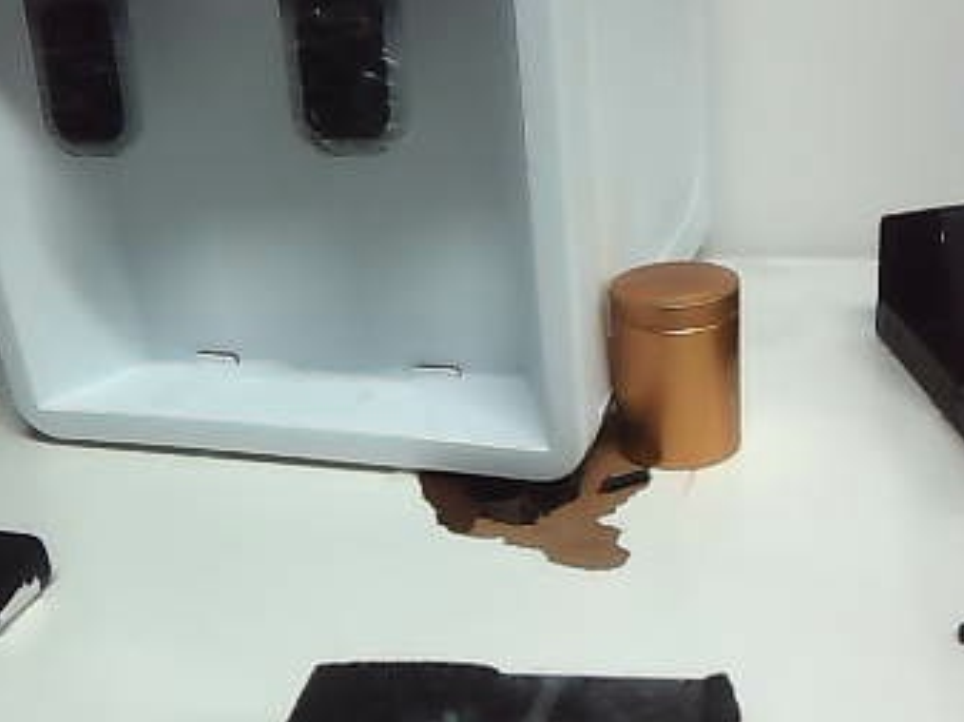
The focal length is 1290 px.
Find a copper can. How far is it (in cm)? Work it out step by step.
Pixel: (671, 306)
Edge pixels: (673, 263), (673, 466)
Size in the image = 466 - 263 = 203 px
Real size ≈ 7.4 cm
Depth = focal length × real size / size in the image = 1290 × 7.4 / 203 = 47.0 cm
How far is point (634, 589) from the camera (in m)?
0.409
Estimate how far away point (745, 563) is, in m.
0.415
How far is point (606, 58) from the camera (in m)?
0.451
